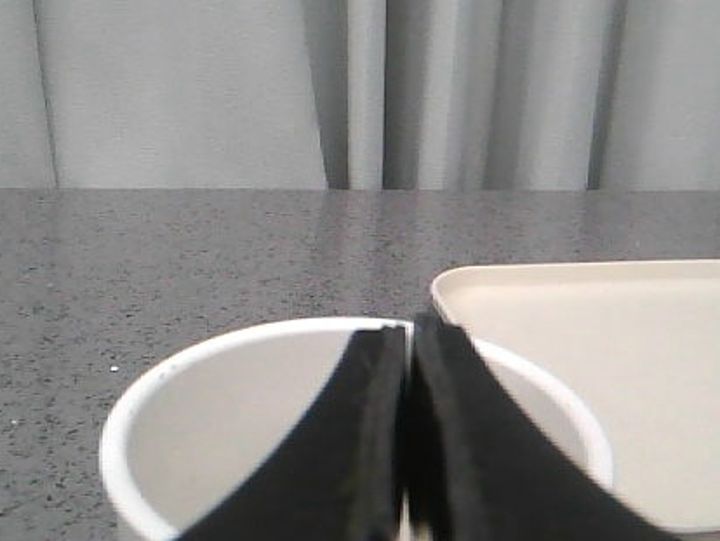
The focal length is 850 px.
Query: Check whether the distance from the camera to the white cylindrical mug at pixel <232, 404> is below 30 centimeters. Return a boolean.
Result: True
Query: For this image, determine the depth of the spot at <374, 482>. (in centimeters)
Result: Approximately 8.1 centimeters
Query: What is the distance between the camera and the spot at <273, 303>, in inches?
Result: Approximately 17.4 inches
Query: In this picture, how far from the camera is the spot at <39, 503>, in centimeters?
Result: Approximately 28.5 centimeters
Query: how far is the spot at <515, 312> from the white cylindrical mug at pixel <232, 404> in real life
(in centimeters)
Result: Approximately 26.4 centimeters
